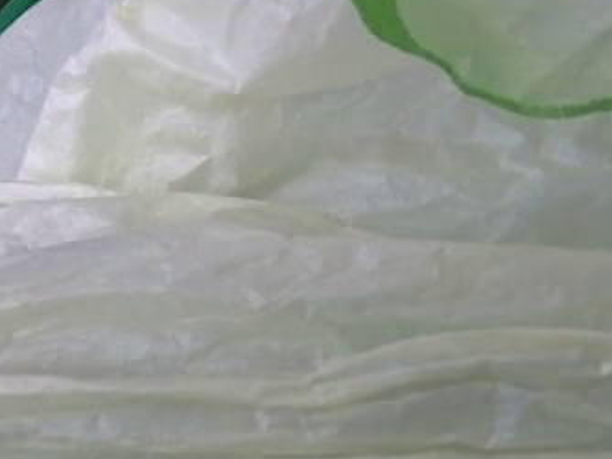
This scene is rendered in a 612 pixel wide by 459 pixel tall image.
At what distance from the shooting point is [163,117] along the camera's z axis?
0.270 ft

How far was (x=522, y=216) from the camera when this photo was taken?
2.81 inches

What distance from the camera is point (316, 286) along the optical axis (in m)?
0.070

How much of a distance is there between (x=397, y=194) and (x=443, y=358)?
1.7cm

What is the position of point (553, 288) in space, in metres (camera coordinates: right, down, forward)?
(0.022, 0.005, 0.067)

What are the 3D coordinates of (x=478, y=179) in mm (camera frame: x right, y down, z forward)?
(16, -5, 72)

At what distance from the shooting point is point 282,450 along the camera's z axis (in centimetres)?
6.8

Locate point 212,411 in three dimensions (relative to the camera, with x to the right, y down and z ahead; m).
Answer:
(-0.008, 0.016, 0.070)

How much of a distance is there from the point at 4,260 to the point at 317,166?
0.031m

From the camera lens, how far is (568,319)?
0.216 ft

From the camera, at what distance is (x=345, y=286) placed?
0.228 feet

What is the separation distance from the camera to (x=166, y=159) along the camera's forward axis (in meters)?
0.083

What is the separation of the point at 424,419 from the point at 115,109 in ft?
0.146

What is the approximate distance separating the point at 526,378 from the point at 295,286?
0.021m

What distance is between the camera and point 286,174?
78 millimetres

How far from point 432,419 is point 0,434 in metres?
0.038

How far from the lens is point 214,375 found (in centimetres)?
7.0
